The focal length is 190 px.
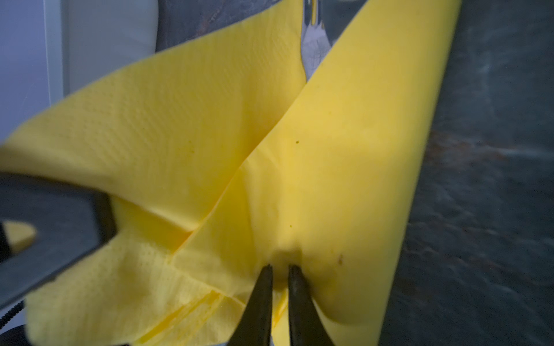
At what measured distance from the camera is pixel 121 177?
6.3 cm

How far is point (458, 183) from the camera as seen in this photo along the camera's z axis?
0.205 feet

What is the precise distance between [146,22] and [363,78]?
20.7cm

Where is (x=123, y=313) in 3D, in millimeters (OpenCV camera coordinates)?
(-58, 51, 72)

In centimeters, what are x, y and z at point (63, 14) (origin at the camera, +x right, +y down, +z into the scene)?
(-15.1, -9.9, 13.5)

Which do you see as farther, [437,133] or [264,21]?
[264,21]

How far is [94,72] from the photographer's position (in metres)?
0.16

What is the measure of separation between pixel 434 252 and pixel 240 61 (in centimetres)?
10.0

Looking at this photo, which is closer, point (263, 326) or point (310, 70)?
point (263, 326)

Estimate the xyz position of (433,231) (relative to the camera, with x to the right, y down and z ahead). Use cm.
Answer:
(5.3, 2.1, 6.7)

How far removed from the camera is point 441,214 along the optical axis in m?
0.07

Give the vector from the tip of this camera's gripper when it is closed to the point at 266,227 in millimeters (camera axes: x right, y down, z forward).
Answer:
(-6, -23, 0)

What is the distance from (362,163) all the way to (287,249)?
0.05 meters

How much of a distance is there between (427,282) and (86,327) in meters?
0.12

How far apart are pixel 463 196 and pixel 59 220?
0.381 ft

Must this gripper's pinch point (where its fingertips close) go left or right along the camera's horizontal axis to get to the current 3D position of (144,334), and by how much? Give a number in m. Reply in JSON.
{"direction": "left", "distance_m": 0.054}

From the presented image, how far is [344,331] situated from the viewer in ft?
0.26

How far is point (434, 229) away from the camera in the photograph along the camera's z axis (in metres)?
0.07

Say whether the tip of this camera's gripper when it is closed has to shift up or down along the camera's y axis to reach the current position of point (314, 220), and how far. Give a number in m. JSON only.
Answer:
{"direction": "up", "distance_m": 0.029}

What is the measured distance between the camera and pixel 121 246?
0.214ft

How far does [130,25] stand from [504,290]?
0.27 m

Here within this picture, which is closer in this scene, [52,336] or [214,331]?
[52,336]

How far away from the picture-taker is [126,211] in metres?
0.07

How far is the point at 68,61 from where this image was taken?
14.7 centimetres

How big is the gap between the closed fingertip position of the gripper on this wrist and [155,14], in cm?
23.1
